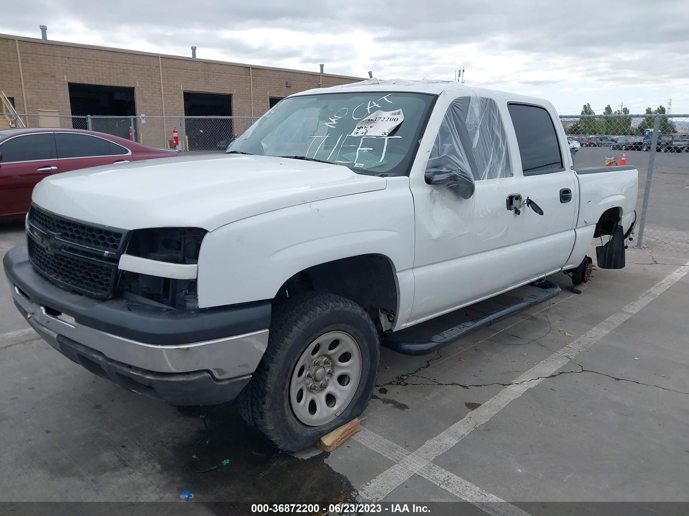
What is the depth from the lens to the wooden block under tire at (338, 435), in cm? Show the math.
Edges: (317, 447), (360, 423)
Physical size parallel to the image plane: about 28.8 cm
Apparent size = sqrt((360 - 317)^2 + (447 - 423)^2) = 49 px
Focal length: about 540 px
Distance from the camera = focal length * physical size / apparent size = 540 * 28.8 / 49 = 317.4 cm
